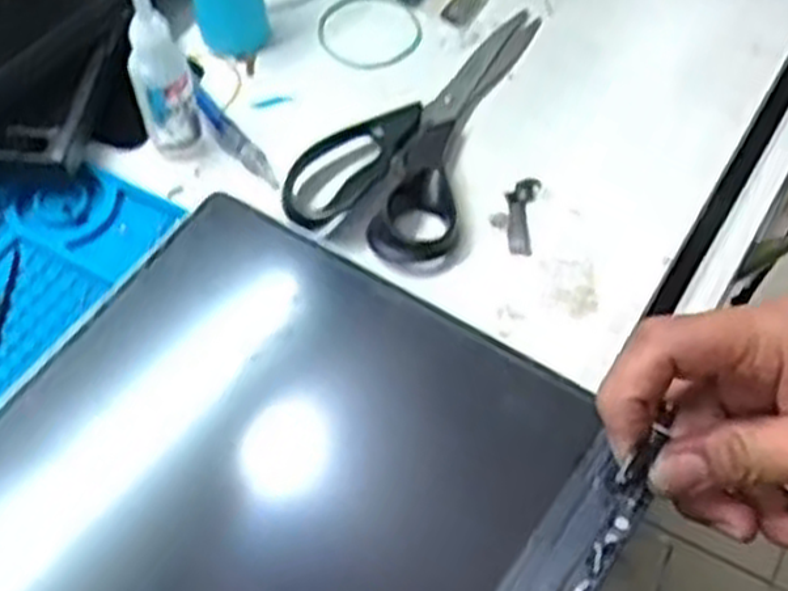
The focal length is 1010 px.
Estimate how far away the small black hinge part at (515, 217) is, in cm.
45.3
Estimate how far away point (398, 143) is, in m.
0.47
